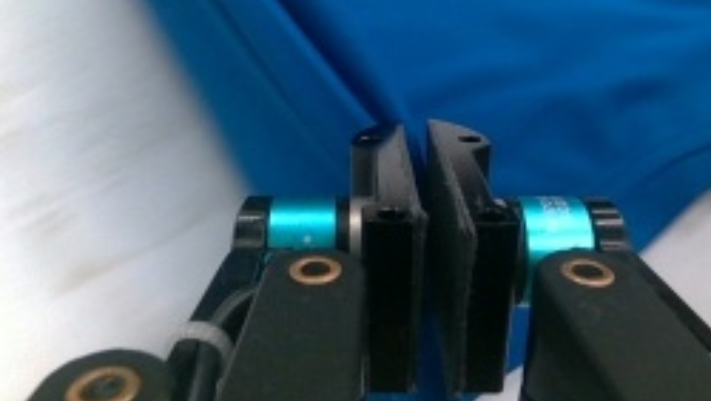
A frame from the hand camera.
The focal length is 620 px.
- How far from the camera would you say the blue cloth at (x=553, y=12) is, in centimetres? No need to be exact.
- Close to 26 centimetres.
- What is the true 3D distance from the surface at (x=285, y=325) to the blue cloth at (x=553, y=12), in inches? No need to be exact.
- The distance is about 9 inches.
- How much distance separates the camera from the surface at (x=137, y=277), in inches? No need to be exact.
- Looks like 6 inches.
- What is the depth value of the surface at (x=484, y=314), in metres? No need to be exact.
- Roughly 0.09 metres from the viewpoint.
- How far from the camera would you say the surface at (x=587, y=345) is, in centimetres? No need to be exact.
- Roughly 6 centimetres.
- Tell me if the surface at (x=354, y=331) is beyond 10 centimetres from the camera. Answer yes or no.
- No.
